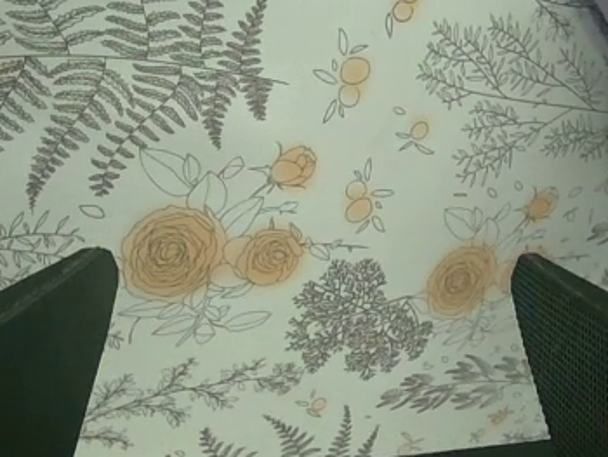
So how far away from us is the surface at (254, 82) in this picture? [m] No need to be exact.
0.24 metres
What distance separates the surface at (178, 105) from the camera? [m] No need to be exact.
0.24 metres
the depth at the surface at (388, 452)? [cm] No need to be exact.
37 centimetres
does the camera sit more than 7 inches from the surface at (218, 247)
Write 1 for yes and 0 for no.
1
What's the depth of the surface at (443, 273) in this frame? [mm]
327 millimetres
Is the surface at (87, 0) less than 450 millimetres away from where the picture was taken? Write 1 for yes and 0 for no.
1
